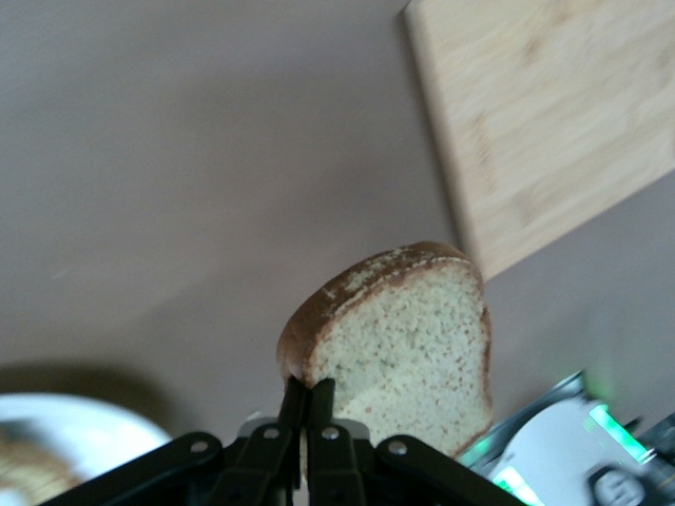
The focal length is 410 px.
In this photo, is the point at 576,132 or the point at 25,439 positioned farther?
the point at 576,132

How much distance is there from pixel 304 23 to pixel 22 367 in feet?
0.968

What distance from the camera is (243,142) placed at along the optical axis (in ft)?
0.873

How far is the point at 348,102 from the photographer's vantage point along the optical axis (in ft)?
0.914

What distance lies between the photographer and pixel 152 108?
0.240 metres

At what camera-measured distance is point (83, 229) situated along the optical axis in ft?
0.836

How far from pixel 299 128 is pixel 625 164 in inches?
12.27

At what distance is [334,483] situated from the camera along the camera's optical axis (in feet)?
0.293

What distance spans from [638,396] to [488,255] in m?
0.459

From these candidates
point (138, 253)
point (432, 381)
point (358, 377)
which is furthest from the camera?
point (138, 253)

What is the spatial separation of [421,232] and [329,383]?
8.50 inches

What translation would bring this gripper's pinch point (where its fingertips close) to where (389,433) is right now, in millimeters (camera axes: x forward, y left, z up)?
(20, -33, -21)

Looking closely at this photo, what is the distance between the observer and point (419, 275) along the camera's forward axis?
0.161m

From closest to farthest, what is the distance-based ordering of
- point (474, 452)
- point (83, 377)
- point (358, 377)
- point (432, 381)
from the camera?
point (358, 377)
point (432, 381)
point (83, 377)
point (474, 452)

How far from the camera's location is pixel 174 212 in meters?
0.269

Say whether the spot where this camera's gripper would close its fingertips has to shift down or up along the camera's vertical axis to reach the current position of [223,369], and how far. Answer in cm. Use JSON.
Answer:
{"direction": "down", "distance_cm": 3.4}

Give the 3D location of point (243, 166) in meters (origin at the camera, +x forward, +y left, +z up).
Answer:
(0.272, 0.065, 0.059)

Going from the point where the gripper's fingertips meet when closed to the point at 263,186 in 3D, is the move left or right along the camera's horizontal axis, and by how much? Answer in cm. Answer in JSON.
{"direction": "left", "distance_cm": 4.2}

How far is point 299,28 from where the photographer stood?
25.0 centimetres

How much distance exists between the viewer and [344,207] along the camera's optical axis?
311 millimetres

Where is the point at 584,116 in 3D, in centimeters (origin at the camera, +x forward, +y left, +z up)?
(33.5, -20.3, 11.5)

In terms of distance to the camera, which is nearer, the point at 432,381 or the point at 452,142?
the point at 432,381

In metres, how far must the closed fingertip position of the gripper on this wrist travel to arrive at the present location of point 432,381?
0.058

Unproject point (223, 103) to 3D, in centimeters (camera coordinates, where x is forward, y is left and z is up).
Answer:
(25.3, 7.3, 9.4)

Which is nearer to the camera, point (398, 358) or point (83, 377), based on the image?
point (398, 358)

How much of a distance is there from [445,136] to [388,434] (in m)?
0.213

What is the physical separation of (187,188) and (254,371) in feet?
0.542
